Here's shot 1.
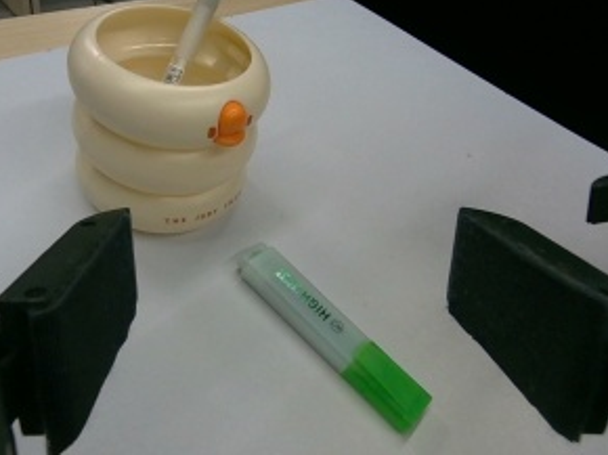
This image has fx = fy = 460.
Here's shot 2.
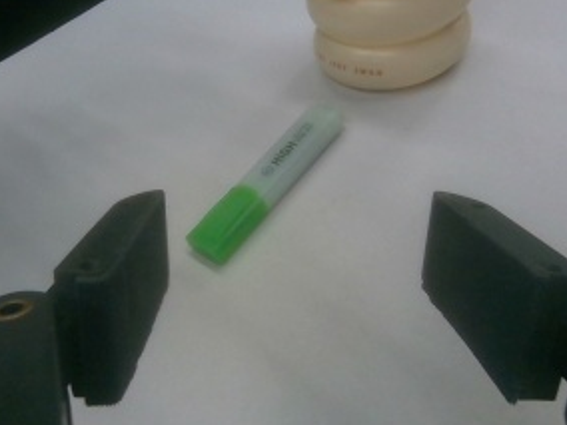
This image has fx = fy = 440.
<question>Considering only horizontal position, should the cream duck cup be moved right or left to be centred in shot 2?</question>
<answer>left</answer>
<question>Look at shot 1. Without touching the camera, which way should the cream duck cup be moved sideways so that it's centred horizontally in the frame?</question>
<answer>right</answer>
